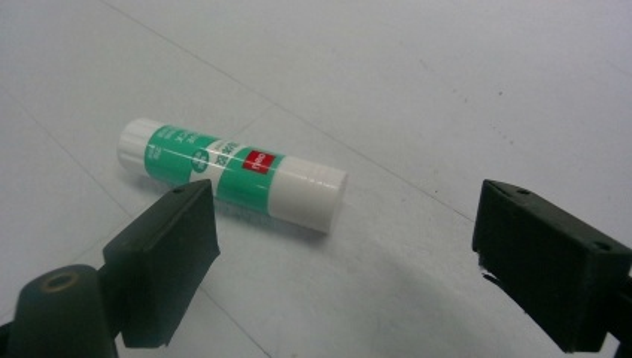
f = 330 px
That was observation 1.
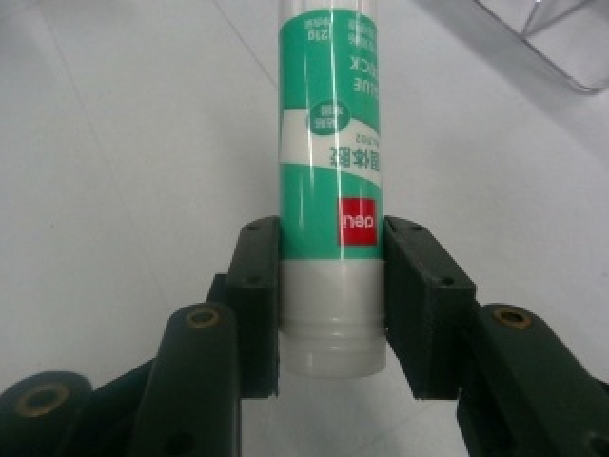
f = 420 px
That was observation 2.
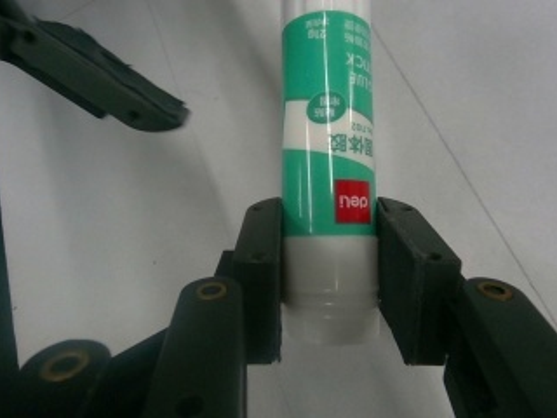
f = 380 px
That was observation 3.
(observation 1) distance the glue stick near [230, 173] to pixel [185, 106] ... 75 mm
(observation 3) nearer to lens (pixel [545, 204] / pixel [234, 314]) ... Pixel [234, 314]
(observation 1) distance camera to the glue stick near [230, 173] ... 127 mm
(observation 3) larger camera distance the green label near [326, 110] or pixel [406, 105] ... Pixel [406, 105]
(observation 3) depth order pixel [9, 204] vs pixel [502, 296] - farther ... Pixel [9, 204]
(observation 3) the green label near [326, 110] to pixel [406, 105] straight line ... 86 mm
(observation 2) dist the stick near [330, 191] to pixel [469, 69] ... 158 mm
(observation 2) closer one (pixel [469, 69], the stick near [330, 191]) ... The stick near [330, 191]
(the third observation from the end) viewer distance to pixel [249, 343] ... 114 mm
